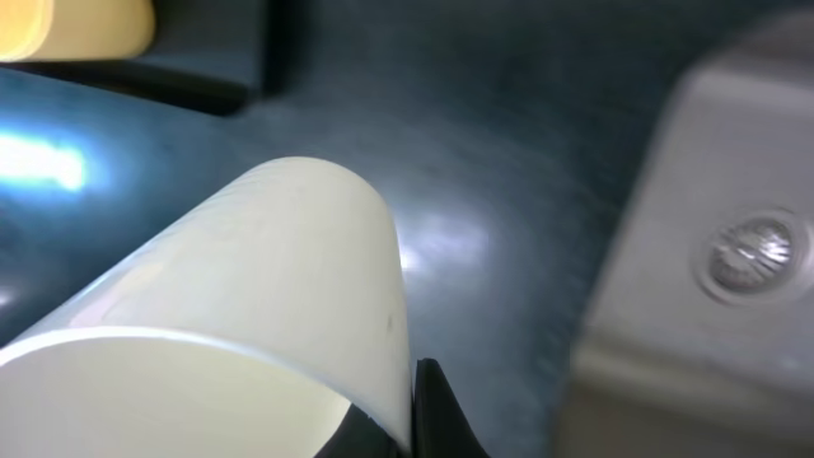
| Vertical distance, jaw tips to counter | 0.201 m |
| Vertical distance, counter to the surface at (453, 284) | 0.000 m |
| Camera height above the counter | 0.283 m |
